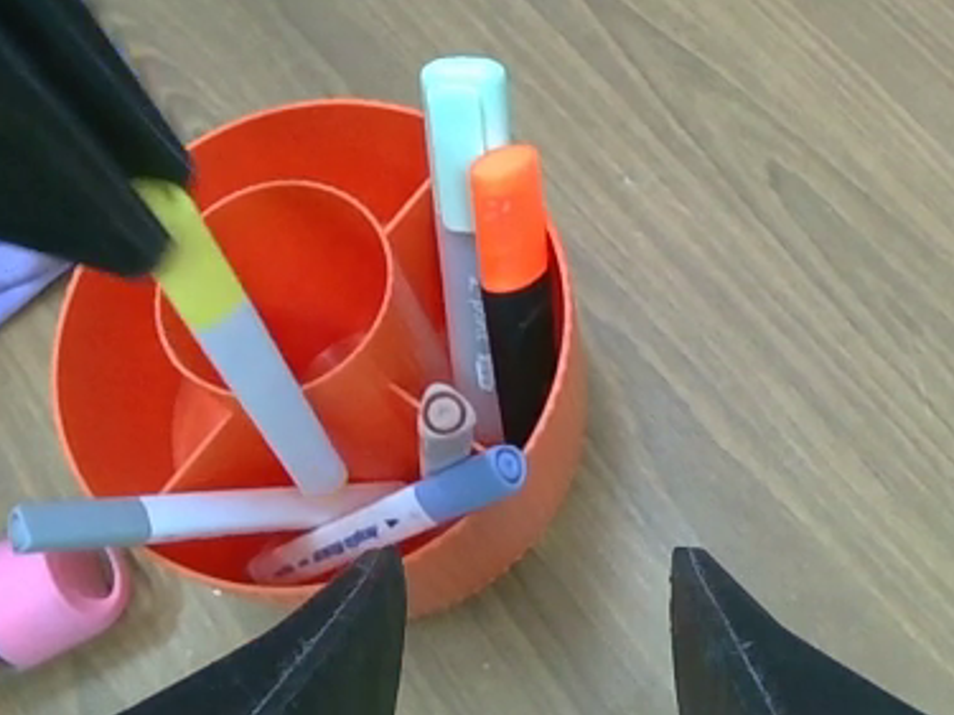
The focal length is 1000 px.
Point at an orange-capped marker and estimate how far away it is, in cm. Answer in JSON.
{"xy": [507, 179], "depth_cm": 25.5}
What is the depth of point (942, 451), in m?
0.35
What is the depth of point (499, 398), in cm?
29.3
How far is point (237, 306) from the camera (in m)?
0.19
